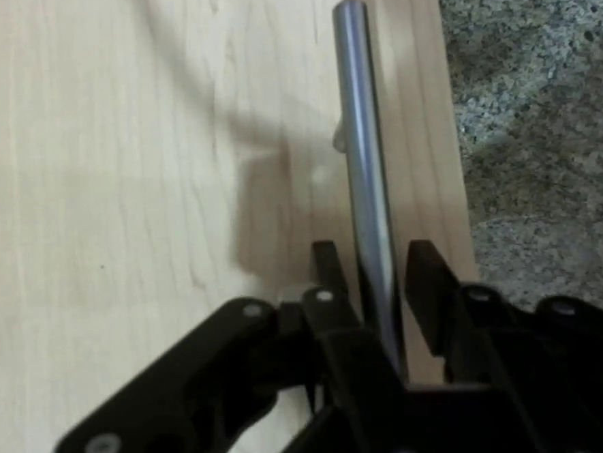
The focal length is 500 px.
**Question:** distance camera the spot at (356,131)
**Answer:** 15.1 cm

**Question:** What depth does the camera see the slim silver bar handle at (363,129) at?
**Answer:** 15.0 cm

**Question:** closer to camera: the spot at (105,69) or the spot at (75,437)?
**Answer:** the spot at (75,437)

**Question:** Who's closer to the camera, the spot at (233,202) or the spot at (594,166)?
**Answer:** the spot at (233,202)

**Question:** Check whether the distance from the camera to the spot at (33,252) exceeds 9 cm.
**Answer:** yes

